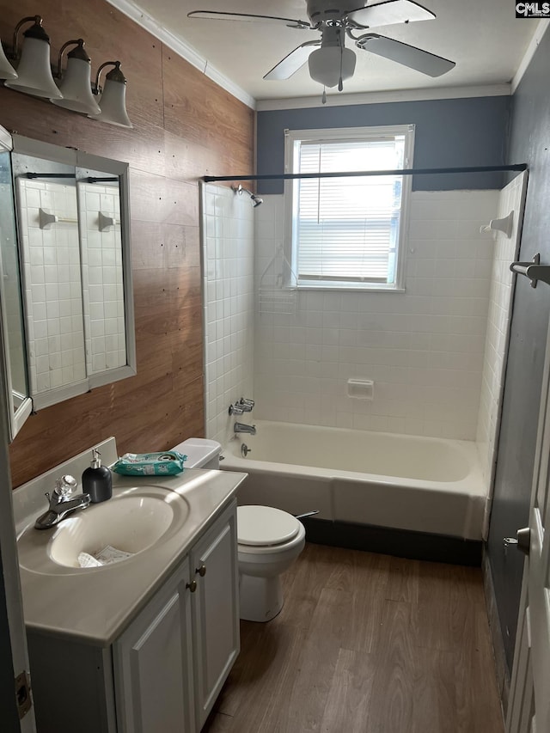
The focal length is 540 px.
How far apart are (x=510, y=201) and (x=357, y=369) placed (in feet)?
4.71

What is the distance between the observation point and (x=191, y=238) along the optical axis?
9.28 ft

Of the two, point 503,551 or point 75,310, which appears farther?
point 503,551

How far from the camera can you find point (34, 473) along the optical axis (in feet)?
5.87

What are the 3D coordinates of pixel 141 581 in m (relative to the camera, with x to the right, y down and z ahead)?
(-0.34, 0.55, 1.39)

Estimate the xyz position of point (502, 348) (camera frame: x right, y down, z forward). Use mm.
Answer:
(1132, -90, 2703)

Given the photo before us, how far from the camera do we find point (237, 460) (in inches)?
128

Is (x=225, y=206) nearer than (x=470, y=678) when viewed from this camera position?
No

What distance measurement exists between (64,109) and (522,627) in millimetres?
2051

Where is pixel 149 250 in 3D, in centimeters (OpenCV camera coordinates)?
(-55, -51, 241)

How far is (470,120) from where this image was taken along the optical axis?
3.30 m

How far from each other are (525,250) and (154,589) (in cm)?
204

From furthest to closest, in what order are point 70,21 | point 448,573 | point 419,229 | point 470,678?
point 419,229
point 448,573
point 470,678
point 70,21

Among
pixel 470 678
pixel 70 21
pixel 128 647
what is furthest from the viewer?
pixel 470 678

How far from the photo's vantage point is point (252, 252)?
12.4ft

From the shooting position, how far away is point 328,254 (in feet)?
12.2

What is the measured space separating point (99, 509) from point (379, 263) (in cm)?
252

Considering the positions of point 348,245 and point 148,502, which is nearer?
point 148,502

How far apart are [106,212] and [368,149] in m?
2.12

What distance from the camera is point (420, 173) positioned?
2727mm

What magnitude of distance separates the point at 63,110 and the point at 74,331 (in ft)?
2.42

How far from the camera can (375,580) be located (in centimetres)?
281

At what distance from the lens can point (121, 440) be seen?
2289mm
